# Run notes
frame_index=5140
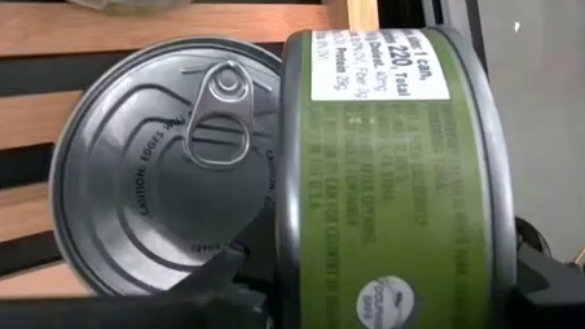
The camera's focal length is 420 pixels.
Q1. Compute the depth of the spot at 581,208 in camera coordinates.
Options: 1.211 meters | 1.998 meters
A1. 1.998 meters

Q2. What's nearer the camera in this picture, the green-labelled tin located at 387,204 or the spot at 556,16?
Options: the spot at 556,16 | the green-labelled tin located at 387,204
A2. the green-labelled tin located at 387,204

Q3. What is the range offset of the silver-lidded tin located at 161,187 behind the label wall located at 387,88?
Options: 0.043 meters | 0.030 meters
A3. 0.043 meters

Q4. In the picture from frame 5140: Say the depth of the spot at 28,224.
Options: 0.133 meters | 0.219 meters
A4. 0.133 meters

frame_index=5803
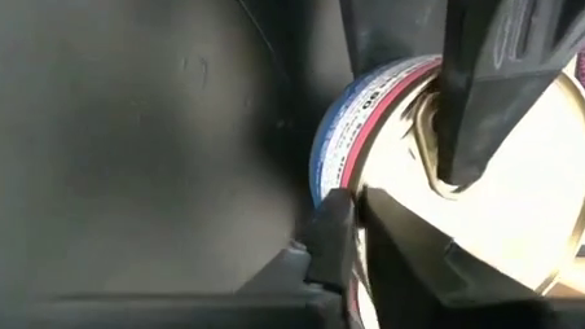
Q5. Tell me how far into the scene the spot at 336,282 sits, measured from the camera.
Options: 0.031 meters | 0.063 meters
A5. 0.063 meters

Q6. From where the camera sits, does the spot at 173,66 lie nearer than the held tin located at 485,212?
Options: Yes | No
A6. No

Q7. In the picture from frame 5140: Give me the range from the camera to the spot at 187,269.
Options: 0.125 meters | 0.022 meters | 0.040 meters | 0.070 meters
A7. 0.125 meters

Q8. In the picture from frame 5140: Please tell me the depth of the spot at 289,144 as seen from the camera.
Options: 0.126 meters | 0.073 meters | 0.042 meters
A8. 0.073 meters

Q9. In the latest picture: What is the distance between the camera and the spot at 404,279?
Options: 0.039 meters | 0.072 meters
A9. 0.072 meters

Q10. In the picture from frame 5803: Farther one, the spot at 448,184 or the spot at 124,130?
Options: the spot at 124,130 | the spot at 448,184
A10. the spot at 124,130

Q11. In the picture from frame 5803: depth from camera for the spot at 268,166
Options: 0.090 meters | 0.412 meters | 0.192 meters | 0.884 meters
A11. 0.192 meters

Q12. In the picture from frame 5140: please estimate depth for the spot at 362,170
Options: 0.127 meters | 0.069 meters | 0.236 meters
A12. 0.069 meters

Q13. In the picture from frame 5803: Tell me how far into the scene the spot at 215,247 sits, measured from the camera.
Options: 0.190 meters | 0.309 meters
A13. 0.190 meters

